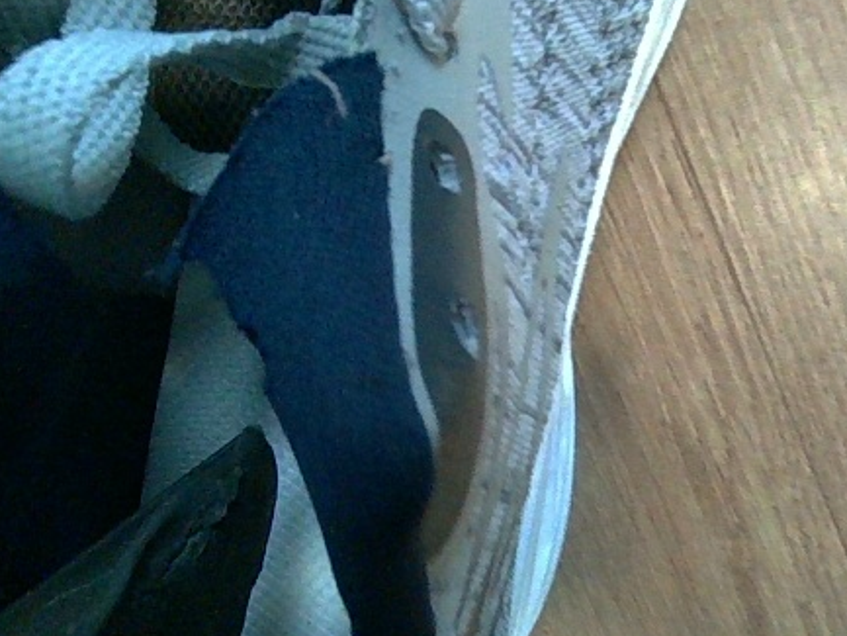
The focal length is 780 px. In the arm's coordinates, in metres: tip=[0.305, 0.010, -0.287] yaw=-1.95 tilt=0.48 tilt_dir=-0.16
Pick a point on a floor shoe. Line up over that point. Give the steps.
Floor shoe: at (556, 69)
Where the gripper would land: (588, 370)
Error right in the image ≈ -0.005 m
Error up in the image ≈ 0.054 m
Image right, in the arm's axes = (cos(yaw), sin(yaw)) = (cos(-1.95), sin(-1.95)) = (-0.370, -0.929)
Image up, in the arm's axes = (-sin(yaw), cos(yaw)) = (0.929, -0.370)
Move = error right * image right + error up * image up = -0.005 * (-0.370, -0.929) + 0.054 * (0.929, -0.370) = (0.052, -0.015) m
New position = tip + move = (0.305, 0.010) + (0.052, -0.015) = (0.357, -0.005) m
Distance to move = sqrt(0.052^2 + (-0.015)^2) = 0.054 m
Lined up to begin with (within 0.02 m)? 0.054 >= 0.02, so no
